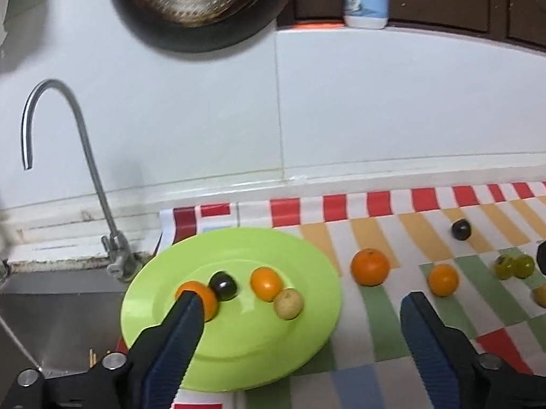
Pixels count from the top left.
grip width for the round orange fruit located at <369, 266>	41 mm
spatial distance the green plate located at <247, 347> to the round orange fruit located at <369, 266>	144 mm
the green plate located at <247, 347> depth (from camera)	267 mm
